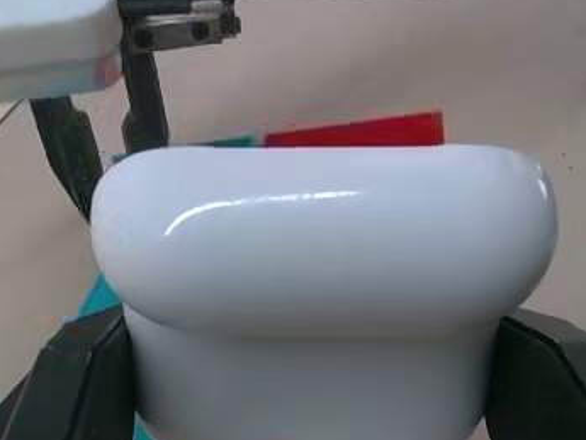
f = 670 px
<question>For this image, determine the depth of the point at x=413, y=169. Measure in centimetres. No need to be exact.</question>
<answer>About 8 centimetres.</answer>
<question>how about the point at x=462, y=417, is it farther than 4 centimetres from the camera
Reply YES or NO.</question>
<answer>YES.</answer>
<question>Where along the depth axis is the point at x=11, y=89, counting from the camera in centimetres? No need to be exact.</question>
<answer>About 16 centimetres.</answer>
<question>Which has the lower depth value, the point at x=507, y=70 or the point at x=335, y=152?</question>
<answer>The point at x=335, y=152.</answer>
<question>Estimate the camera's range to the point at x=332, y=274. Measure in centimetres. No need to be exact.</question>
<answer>About 7 centimetres.</answer>
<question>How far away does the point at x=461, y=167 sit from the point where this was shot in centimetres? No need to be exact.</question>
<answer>About 8 centimetres.</answer>
